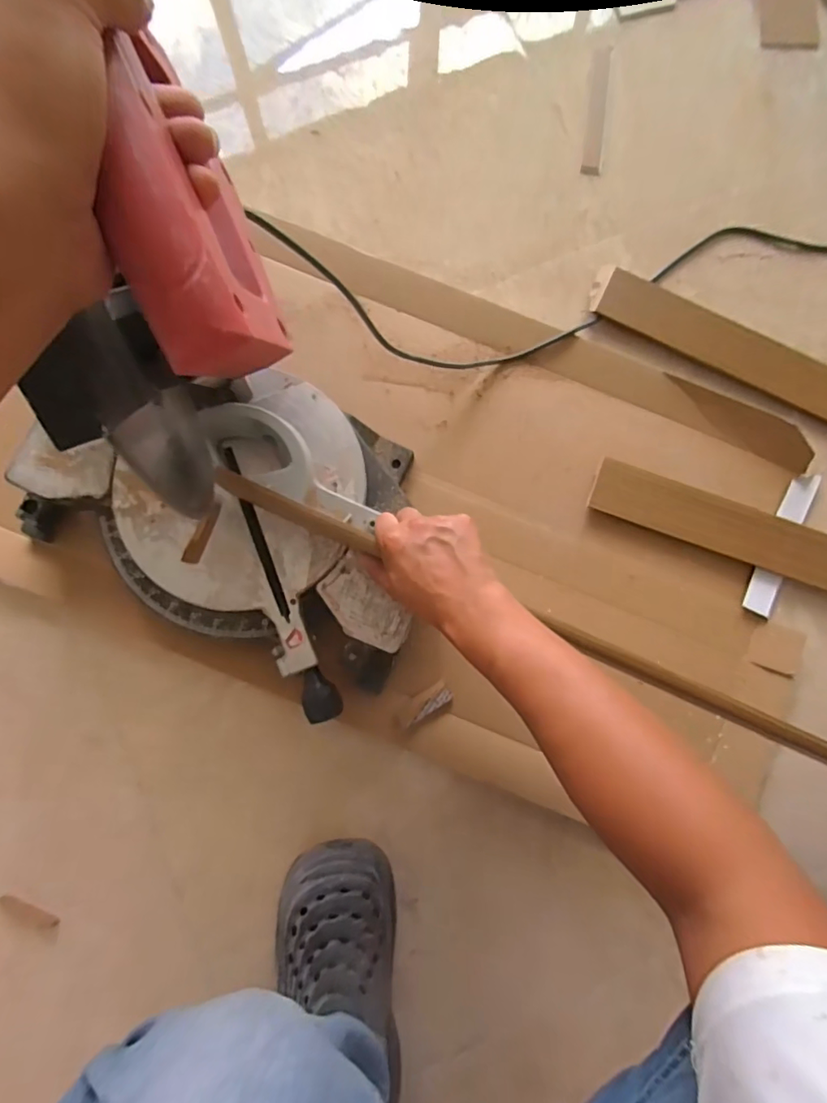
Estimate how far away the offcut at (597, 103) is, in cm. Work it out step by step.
Edge pixels: (602, 47), (589, 176)
True size ~ 17.0 cm
Size in the image = sqrt((602 - 589)**2 + (176 - 47)**2) = 130 px
Focal length ~ 530 px
Distance from the camera = focal length * true size / size in the image = 530 * 17.0 / 130 = 69.3 cm
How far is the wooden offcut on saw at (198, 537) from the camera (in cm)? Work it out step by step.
Edge pixels: (218, 502), (187, 564)
True size ~ 7.1 cm
Size in the image = sqrt((218 - 187)**2 + (564 - 502)**2) = 69 px
Distance from the camera = focal length * true size / size in the image = 530 * 7.1 / 69 = 54.5 cm
